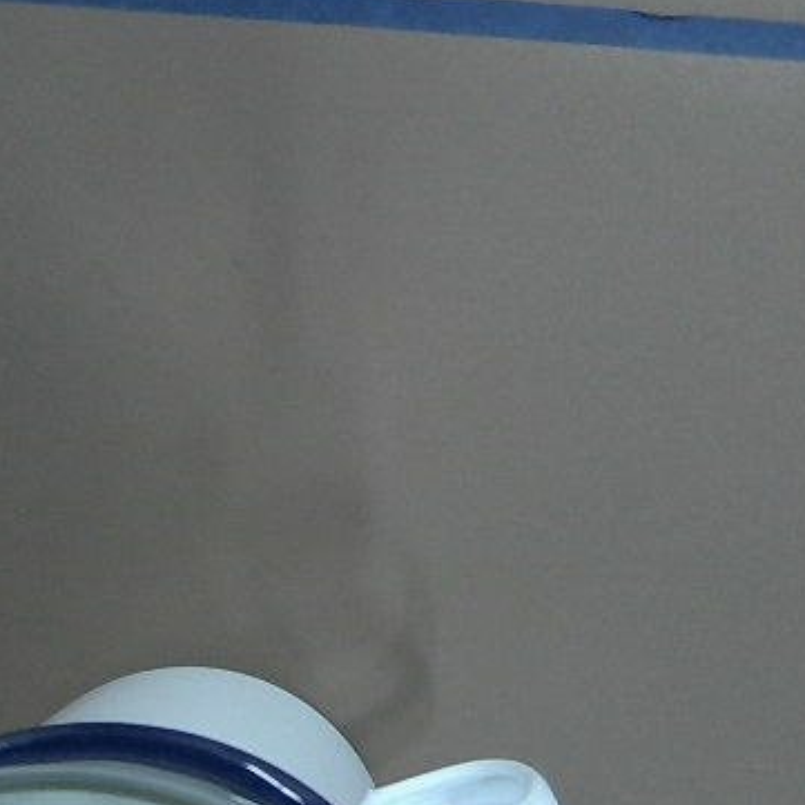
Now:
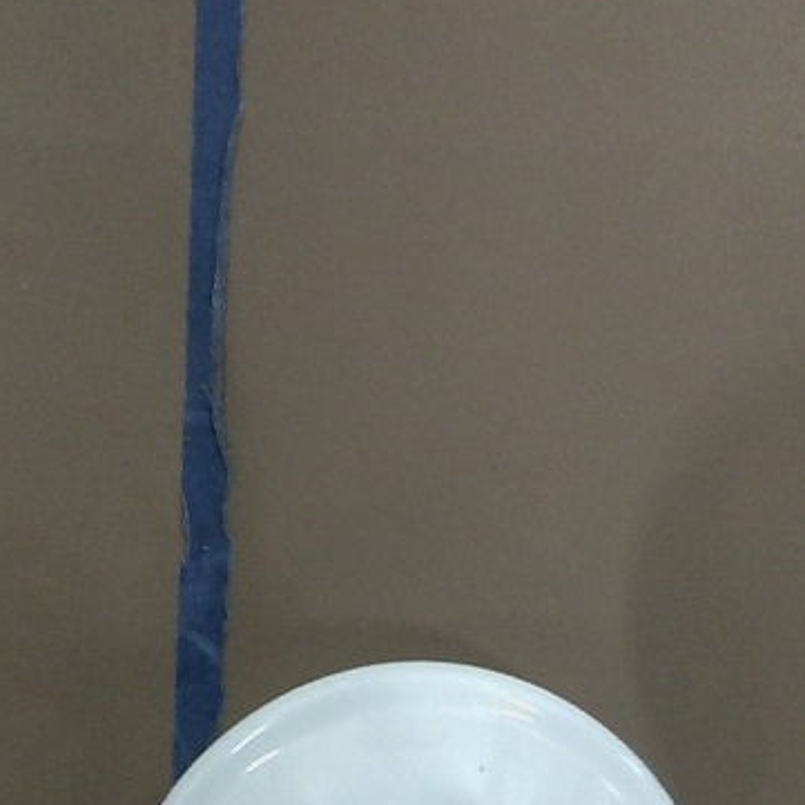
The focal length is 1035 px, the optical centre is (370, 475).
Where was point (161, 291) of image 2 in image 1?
out of view
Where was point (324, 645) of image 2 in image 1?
out of view
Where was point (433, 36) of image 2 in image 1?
out of view
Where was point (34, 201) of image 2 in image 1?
out of view
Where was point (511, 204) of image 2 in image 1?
out of view
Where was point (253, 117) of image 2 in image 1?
out of view
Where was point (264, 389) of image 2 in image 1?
out of view
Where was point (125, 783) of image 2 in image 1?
out of view
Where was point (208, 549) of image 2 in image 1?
out of view
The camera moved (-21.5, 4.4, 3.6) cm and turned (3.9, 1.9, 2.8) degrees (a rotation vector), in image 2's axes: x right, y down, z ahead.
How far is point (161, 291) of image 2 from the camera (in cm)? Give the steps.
Same point in image 1: out of view, so can't triangulate
Depth by eye ~ 20.8 cm
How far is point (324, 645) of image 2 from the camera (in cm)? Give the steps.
Same point in image 1: out of view, so can't triangulate
Depth by eye ~ 20.3 cm
